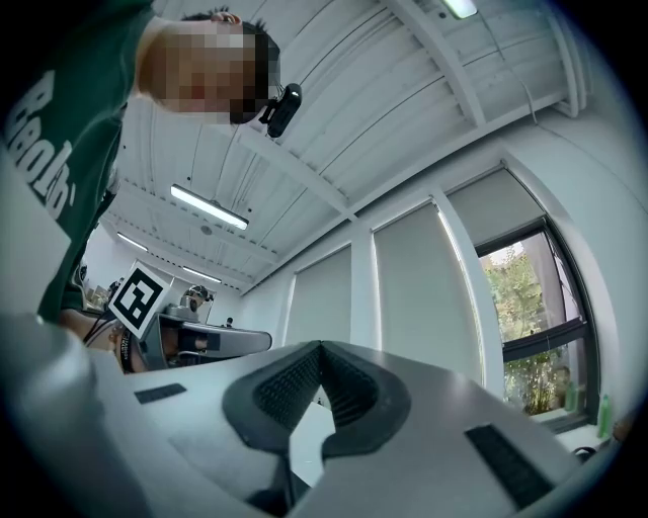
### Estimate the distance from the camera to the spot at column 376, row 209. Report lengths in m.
~1.64 m

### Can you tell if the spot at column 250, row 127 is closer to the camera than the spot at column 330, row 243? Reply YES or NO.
YES

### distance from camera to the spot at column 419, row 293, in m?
~1.10 m

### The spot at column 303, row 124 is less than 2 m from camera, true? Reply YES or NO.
YES

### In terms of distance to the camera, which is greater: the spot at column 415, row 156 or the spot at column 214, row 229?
The spot at column 214, row 229

